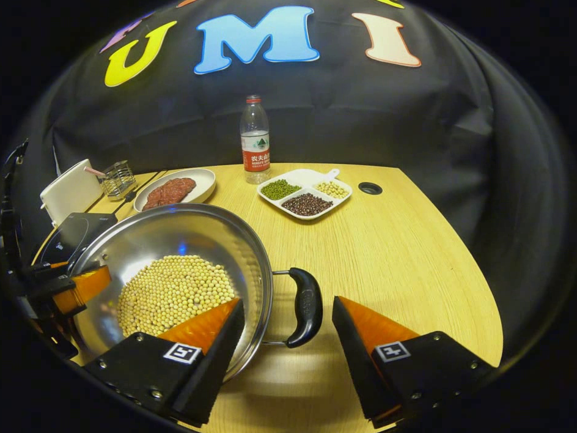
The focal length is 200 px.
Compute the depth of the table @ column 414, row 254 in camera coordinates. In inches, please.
9.8 inches.
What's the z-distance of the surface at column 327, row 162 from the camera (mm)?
545 millimetres.
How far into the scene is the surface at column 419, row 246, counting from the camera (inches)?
10.3 inches.
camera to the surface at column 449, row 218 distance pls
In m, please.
0.548 metres.
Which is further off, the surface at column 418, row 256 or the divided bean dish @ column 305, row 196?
The divided bean dish @ column 305, row 196.
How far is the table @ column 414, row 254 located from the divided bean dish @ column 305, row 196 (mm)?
229 millimetres.
